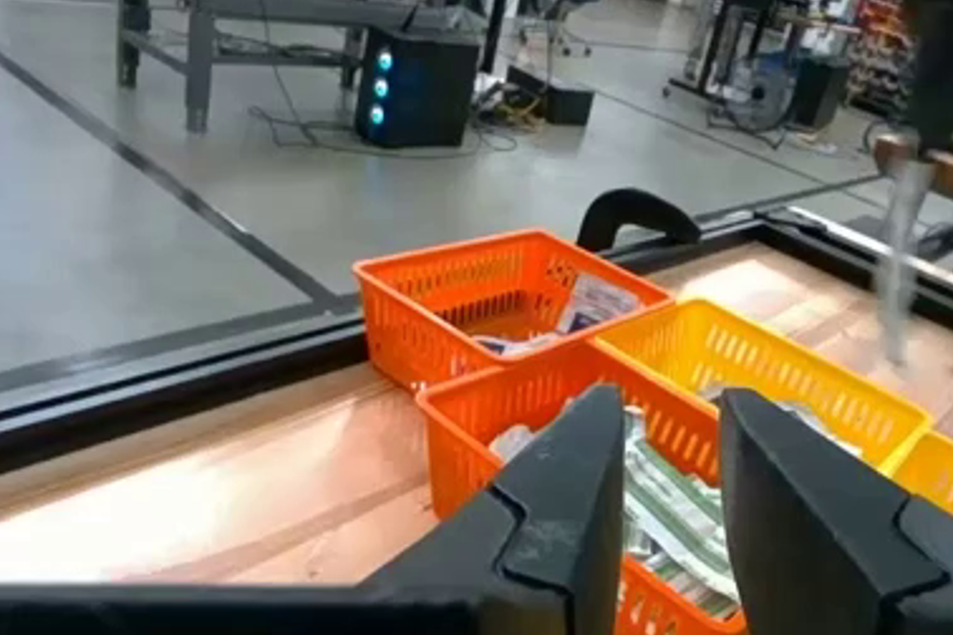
> Project the fingertip-to-orange basket located at <470, 288> vector onto the approach axis: how long is it in m? A rough figure will do. Use a full sentence.
In the pointing direction, the distance still to close between the jaws and the orange basket located at <470, 288> is 0.37 m.
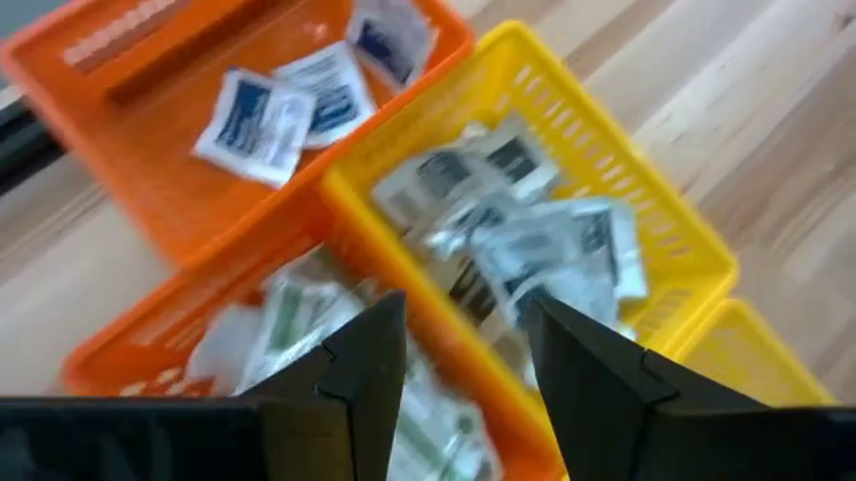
> Project the fingertip-to-white packet located at <250, 140> vector onto the approach axis: how long is it in m? A rough figure will do. Use a full sentence.
In the pointing direction, the distance still to close between the jaws and the white packet located at <250, 140> is 0.13 m.
